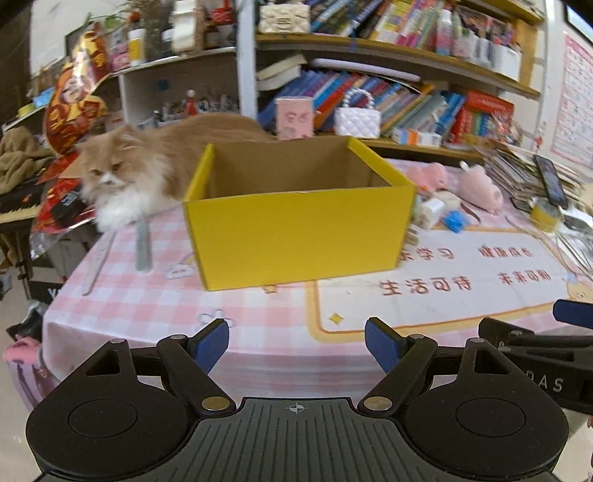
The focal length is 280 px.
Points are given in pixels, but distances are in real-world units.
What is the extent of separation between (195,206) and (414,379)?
0.754 feet

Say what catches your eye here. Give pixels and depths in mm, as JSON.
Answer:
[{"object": "open yellow cardboard box", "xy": [297, 230], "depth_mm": 278}]

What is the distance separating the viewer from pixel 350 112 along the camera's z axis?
65.7 cm

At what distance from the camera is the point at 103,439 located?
0.039 m

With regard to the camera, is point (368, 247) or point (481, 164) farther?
point (481, 164)

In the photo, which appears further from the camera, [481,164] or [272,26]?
[481,164]

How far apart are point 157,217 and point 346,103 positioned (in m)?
0.553

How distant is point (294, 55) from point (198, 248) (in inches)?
25.09

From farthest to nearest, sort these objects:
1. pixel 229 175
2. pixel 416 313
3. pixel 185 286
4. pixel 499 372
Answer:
pixel 229 175 → pixel 185 286 → pixel 416 313 → pixel 499 372

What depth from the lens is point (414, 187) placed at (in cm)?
27.2

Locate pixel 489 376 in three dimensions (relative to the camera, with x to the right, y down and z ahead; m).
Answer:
(0.056, 0.035, 0.061)

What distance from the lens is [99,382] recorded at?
58 millimetres

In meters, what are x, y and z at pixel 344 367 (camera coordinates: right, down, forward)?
(0.046, 0.110, 0.255)

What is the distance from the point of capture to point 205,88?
78.7 centimetres

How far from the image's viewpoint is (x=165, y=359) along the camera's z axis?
78mm

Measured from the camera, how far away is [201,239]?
264mm

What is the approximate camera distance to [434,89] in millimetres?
689

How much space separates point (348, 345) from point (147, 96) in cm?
100.0
